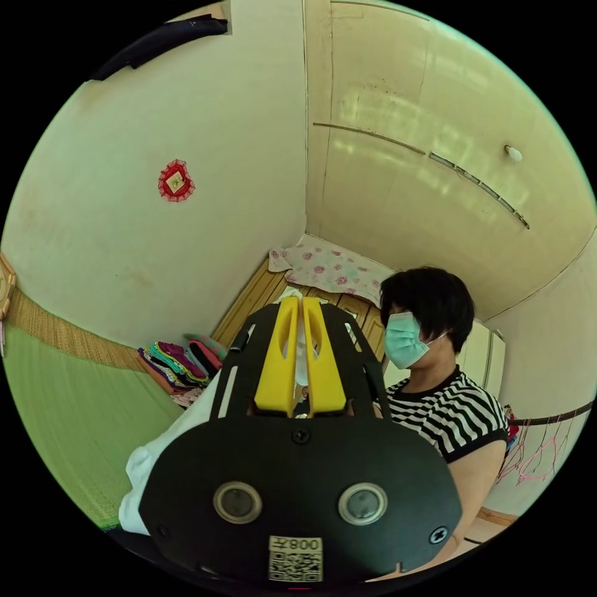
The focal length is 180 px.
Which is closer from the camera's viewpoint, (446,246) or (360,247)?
(446,246)

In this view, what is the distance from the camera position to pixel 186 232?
1.36m

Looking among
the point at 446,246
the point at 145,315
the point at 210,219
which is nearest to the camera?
the point at 145,315

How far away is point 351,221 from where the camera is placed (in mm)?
2879

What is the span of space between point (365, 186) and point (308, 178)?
101.7cm

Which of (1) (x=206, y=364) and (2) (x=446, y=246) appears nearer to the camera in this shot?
(1) (x=206, y=364)

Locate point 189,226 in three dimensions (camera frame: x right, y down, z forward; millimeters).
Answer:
(-1030, -711, 1362)

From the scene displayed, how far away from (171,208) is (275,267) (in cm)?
181.2

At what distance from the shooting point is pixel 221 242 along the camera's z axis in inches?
72.03

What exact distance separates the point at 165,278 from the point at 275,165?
190.1cm

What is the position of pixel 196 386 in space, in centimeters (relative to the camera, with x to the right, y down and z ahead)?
(-95.2, 76.5, 133.7)

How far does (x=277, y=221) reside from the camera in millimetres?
2614

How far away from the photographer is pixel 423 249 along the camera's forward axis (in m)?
2.46

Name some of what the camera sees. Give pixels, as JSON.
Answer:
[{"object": "green mat", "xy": [68, 403]}, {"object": "white short sleeve", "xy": [140, 464]}]

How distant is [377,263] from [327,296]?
1534 mm

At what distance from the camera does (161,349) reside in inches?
48.66

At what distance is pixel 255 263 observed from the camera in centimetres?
265.9

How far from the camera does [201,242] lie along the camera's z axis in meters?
1.57
